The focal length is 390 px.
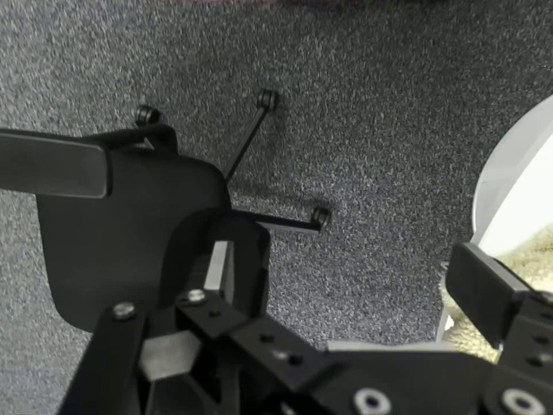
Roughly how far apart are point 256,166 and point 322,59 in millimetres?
361

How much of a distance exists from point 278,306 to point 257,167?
0.498 meters

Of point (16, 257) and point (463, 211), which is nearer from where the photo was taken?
point (463, 211)

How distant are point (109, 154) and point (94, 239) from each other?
15.68 inches

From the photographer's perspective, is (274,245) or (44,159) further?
(274,245)

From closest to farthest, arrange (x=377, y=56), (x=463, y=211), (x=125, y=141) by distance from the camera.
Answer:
(x=125, y=141) → (x=377, y=56) → (x=463, y=211)

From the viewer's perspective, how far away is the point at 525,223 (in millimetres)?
425

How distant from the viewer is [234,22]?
3.580 ft

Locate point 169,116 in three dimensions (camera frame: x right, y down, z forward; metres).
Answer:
(-0.333, -0.283, 1.207)

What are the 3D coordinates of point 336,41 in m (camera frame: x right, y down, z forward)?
(0.160, -0.448, 1.068)

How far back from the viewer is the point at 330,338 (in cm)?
138.1

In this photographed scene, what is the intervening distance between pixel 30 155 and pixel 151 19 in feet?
2.573

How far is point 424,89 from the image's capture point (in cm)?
107.4

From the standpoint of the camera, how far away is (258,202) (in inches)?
49.39

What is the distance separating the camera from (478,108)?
1070 millimetres

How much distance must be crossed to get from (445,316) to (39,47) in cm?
134.3

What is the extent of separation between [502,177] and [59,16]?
4.486 ft

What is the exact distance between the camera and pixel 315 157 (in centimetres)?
118.0

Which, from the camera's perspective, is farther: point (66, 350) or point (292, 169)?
point (66, 350)

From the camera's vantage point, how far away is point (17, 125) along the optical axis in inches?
51.28

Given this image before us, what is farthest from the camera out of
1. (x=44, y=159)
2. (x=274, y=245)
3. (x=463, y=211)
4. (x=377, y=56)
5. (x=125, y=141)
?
(x=274, y=245)

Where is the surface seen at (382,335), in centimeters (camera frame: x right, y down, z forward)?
(35.6, 43.2, 134.3)

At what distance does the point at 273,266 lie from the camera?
132.3 centimetres
